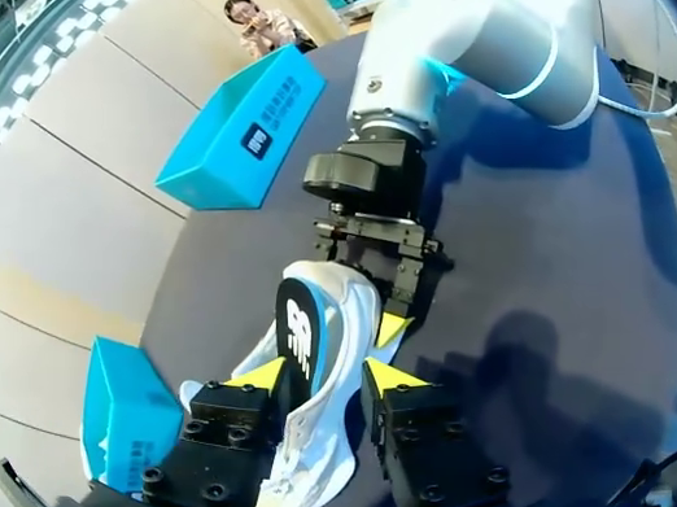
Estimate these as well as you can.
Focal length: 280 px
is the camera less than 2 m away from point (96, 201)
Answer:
yes
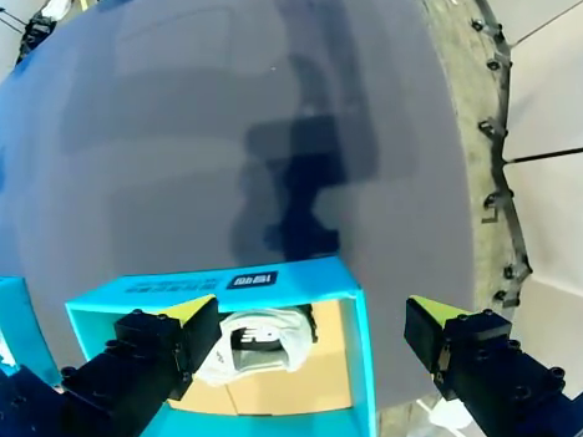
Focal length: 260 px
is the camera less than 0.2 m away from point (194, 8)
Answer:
no
